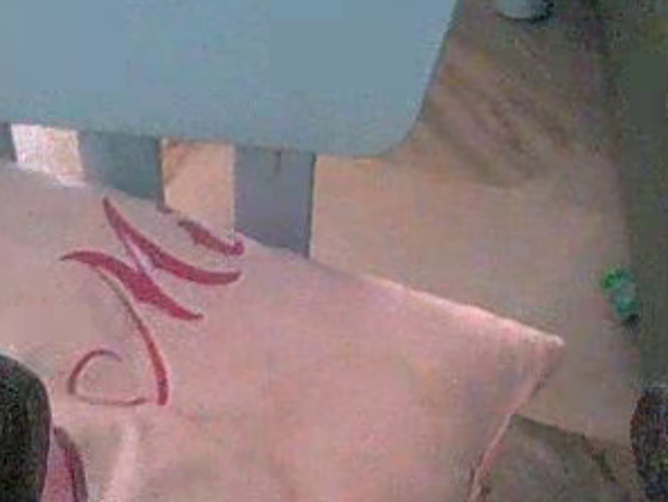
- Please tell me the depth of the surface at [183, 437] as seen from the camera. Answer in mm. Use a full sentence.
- Looking through the camera, the surface at [183, 437] is about 380 millimeters away.
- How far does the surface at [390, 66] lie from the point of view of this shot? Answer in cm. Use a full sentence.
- The distance from the camera to the surface at [390, 66] is 45 centimeters.
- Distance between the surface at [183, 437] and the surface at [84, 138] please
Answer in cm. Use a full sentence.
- The distance from the surface at [183, 437] to the surface at [84, 138] is 20 centimeters.
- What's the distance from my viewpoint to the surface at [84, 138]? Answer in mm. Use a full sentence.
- The surface at [84, 138] appears at a camera distance of 504 millimeters.
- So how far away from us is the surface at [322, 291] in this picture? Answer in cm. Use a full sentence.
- The z-distance from the camera to the surface at [322, 291] is 45 centimeters.
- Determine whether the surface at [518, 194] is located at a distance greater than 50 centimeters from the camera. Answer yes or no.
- Yes.
